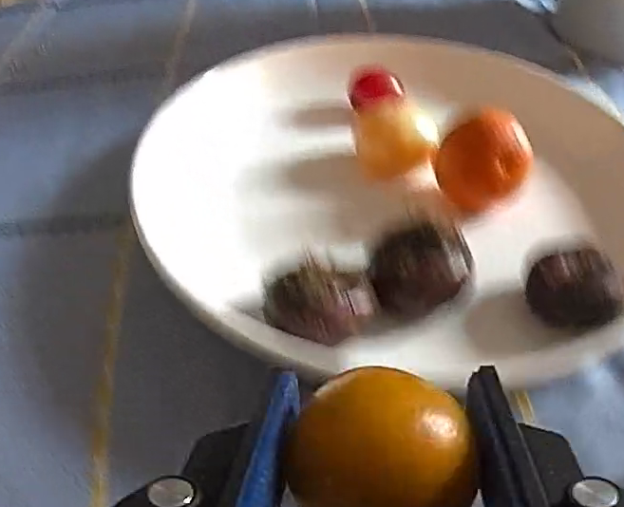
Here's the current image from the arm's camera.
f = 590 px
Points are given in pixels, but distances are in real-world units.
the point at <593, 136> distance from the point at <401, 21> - 23.3 cm
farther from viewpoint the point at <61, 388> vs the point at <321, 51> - the point at <321, 51>
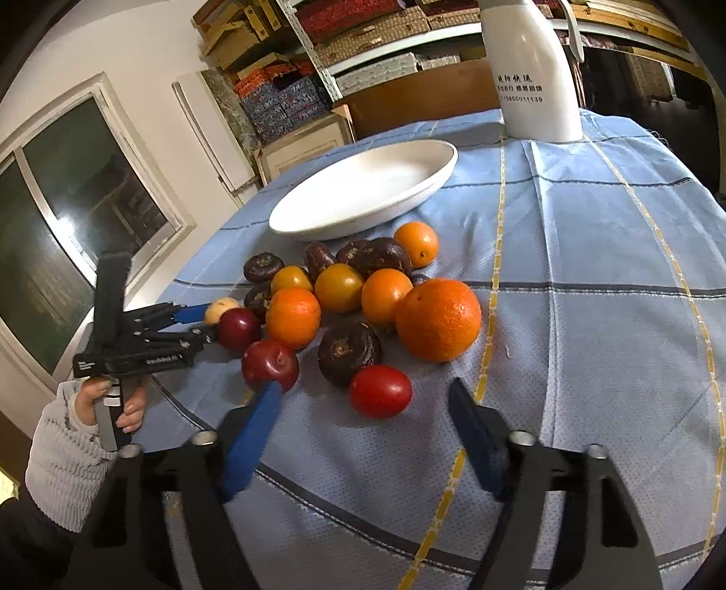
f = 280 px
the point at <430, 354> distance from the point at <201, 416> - 19.4 cm
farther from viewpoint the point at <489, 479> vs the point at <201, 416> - the point at <201, 416>
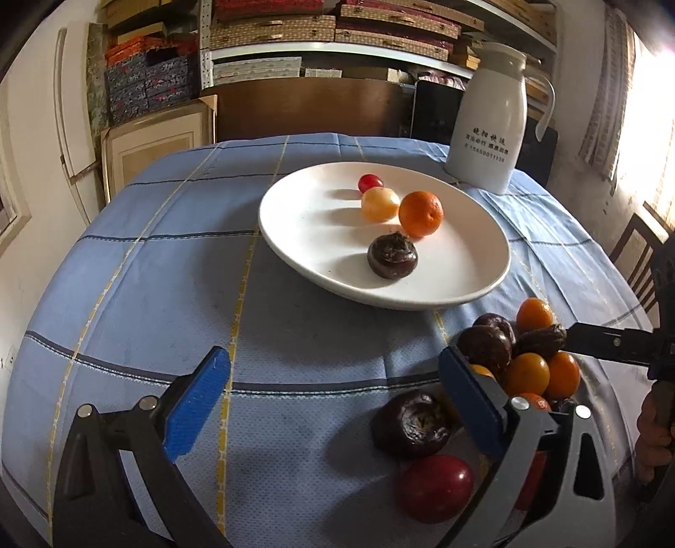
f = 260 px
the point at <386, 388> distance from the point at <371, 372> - 1.5 cm
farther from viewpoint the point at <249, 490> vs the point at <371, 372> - the point at <371, 372>
